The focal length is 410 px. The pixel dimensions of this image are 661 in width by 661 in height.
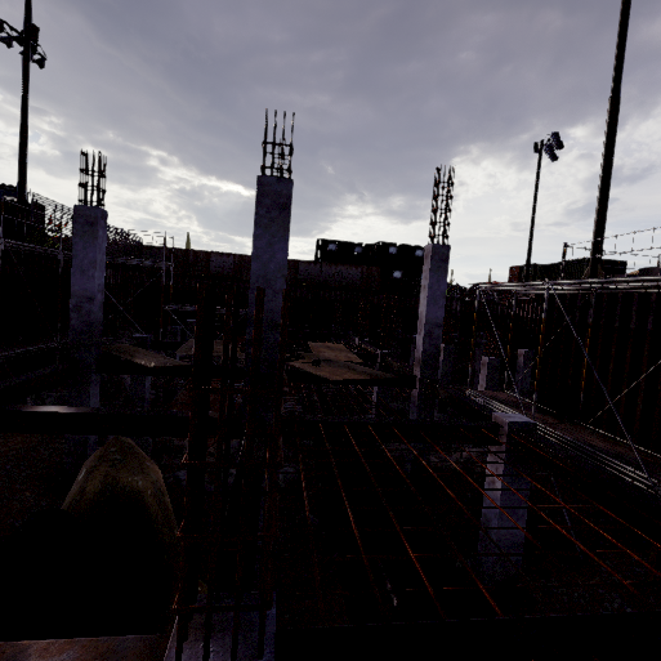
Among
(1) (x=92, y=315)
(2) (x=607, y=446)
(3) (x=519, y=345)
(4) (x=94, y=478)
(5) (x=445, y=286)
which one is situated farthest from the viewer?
(3) (x=519, y=345)

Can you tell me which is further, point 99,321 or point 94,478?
point 99,321

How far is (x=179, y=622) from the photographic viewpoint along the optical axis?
2.27 m

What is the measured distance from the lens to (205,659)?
2311 mm

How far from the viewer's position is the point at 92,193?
1124 centimetres

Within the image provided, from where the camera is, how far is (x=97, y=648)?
254cm

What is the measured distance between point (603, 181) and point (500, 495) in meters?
10.5

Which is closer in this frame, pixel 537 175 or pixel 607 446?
pixel 607 446

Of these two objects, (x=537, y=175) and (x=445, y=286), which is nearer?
(x=445, y=286)

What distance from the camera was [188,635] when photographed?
8.16 feet

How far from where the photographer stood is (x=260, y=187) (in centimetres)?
688

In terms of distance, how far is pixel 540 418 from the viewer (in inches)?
472

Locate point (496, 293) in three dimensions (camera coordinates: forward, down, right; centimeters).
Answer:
(5036, -470, 2067)

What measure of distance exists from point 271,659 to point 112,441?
8136 mm

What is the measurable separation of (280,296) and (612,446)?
8846 mm

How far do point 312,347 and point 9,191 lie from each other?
77.5 ft

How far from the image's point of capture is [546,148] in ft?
91.3

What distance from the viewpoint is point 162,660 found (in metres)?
2.49

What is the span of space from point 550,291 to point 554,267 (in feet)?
54.9

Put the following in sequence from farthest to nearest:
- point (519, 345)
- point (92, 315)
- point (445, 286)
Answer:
point (519, 345) → point (445, 286) → point (92, 315)

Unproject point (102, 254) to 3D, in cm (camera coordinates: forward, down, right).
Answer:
(1168, -213, -633)

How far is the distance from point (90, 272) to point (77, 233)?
1.06 m

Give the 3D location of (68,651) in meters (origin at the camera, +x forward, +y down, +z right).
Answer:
(2.51, 1.89, -1.54)
